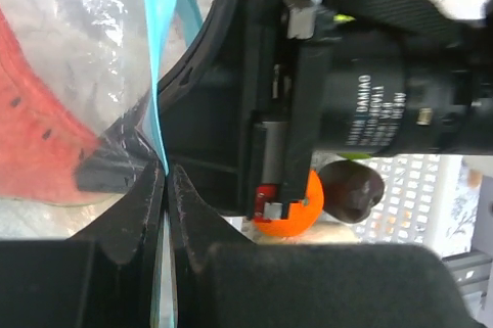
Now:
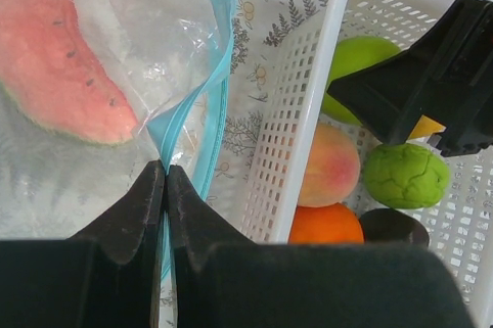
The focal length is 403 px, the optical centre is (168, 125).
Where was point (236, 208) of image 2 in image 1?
hidden
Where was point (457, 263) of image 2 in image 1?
[411, 205]
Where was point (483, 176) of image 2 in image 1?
hidden
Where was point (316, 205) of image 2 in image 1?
hidden
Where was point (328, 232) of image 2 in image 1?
hidden
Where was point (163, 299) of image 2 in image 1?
hidden
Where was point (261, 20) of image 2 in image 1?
out of view
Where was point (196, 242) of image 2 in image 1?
on the gripper
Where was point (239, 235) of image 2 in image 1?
on the gripper
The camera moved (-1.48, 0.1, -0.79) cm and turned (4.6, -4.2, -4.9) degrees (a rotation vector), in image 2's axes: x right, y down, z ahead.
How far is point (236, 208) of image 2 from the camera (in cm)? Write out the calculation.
In image 1: hidden, so can't triangulate
Depth ~ 37.2 cm
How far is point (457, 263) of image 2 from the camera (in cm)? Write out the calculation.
In image 1: (411, 205)
Lens distortion: small
Corrected for the turn = (411, 205) rotated by (-4.6, 4.2, 4.9) degrees = (449, 268)
Shift in x = 449 - 457 = -8 px, too small to triangulate
Depth ~ 39.4 cm
